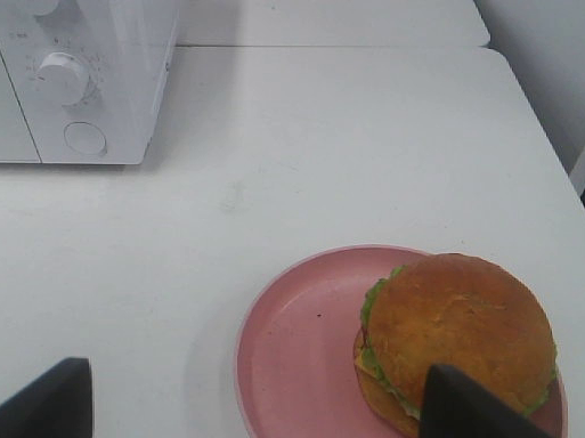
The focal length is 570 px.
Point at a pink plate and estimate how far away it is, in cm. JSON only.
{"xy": [298, 387], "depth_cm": 37.9}
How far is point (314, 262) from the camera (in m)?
0.425
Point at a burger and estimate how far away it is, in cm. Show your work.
Position in the image: (456, 341)
Edge pixels: (354, 362), (547, 321)
Size in the image = sqrt((547 - 354)**2 + (362 - 321)**2) = 197 px
Physical size ~ 11.1 cm
Distance from the camera = focal length * physical size / size in the image = 570 * 11.1 / 197 = 32.1 cm
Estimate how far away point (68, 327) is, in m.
0.421
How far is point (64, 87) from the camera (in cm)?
44.5
